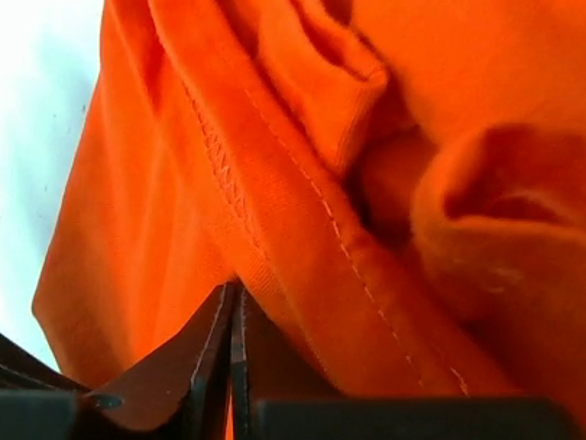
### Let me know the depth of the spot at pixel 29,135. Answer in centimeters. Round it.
28

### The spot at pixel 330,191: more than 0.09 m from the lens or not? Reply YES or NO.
YES

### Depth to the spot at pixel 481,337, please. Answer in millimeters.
114

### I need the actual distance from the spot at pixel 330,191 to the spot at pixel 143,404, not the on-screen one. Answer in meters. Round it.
0.07

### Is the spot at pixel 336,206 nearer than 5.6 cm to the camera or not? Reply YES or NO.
NO

